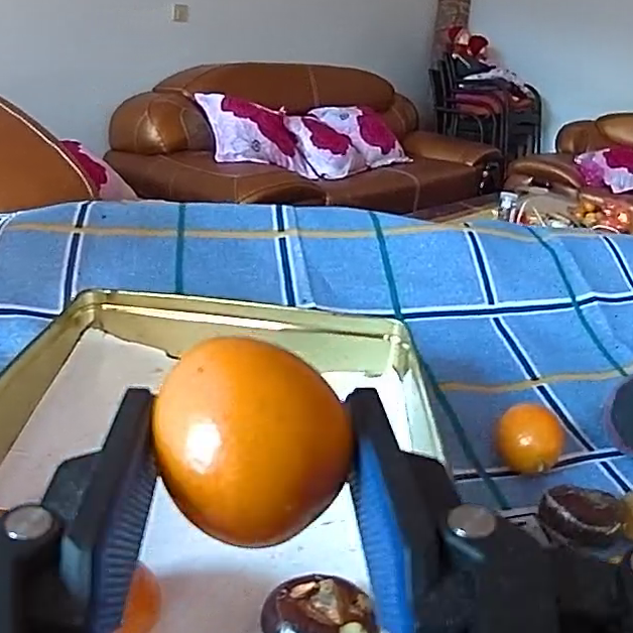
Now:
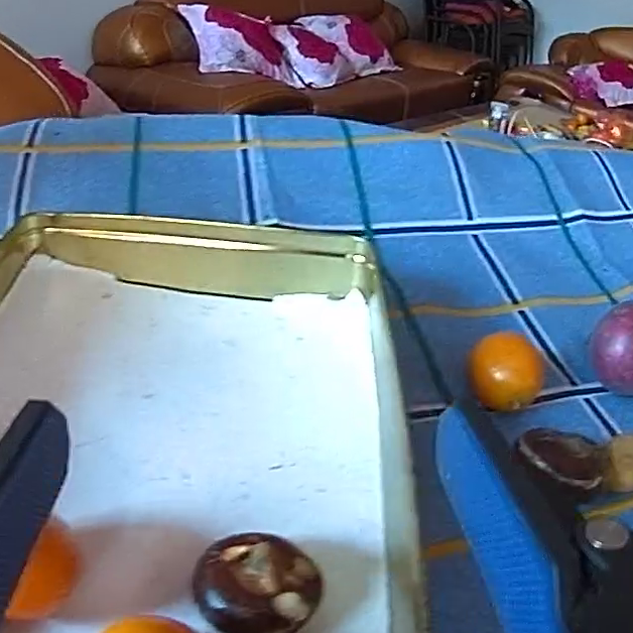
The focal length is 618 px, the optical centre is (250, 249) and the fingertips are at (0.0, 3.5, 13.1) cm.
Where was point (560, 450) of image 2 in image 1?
[582, 502]
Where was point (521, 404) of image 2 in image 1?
[545, 467]
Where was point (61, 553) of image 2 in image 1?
[145, 592]
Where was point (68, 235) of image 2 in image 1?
[122, 312]
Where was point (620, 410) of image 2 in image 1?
out of view
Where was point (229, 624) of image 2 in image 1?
out of view
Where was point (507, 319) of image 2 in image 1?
[528, 393]
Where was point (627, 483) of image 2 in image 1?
out of view
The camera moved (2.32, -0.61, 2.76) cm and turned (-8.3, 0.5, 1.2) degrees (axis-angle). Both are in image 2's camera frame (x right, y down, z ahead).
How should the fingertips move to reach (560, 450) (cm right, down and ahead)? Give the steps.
In image 1: (582, 502)
Lens distortion: too large to triangulate
Estimated depth: about 21.0 cm
Right of the camera: about 12.1 cm
Down from the camera: about 7.8 cm
From the fingertips = (right, down, depth) - fingertips = (12.1, 7.8, 21.0) - (0.0, 3.5, 13.1) = (12.1, 4.3, 7.9) cm
Between the fingers? no
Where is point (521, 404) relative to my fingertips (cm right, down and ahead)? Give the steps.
In image 1: (545, 467)
Lens distortion: too large to triangulate
Estimated depth: about 26.3 cm
Right of the camera: about 12.7 cm
Down from the camera: about 7.2 cm
From the fingertips = (right, down, depth) - fingertips = (12.7, 7.2, 26.3) - (0.0, 3.5, 13.1) = (12.7, 3.7, 13.2) cm
Between the fingers? no
